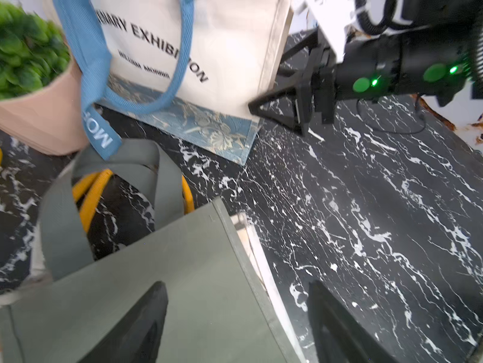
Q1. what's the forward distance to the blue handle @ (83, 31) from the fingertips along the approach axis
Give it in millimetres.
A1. 220 mm

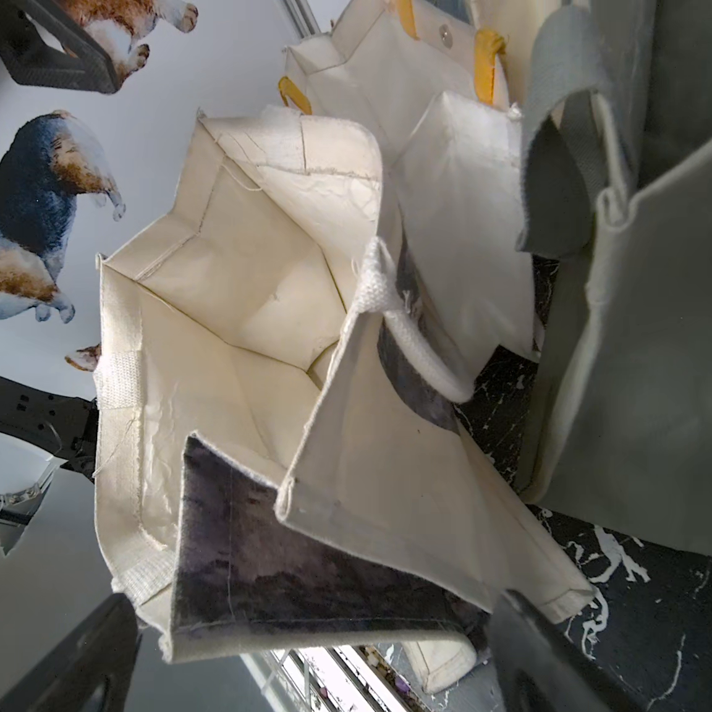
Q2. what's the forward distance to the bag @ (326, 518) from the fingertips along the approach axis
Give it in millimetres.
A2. 40 mm

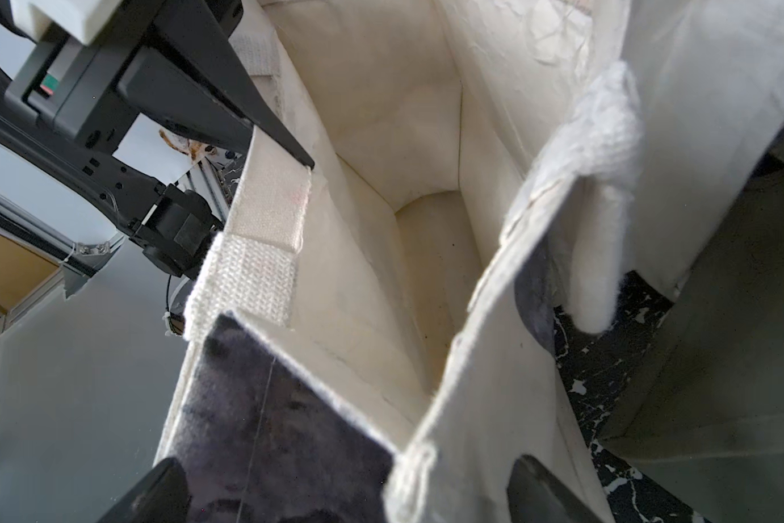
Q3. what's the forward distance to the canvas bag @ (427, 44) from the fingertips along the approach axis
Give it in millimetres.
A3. 251 mm

